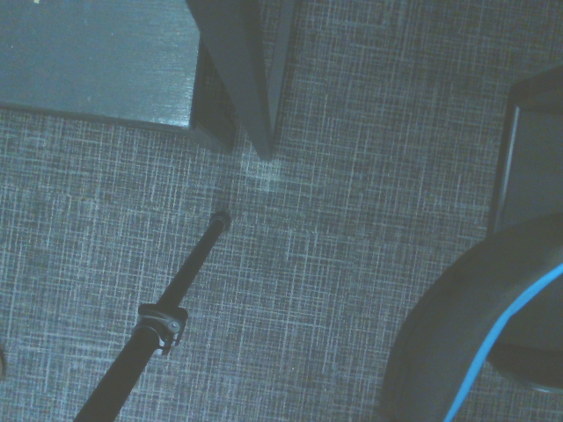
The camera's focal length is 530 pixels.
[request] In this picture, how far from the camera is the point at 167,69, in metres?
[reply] 0.491 metres.
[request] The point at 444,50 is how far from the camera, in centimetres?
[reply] 84.1 centimetres.
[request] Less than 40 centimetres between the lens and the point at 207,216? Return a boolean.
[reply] False
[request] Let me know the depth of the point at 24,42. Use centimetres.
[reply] 49.0 centimetres.
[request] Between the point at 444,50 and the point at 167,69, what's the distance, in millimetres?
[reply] 517 millimetres.
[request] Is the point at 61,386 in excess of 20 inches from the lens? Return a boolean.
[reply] True
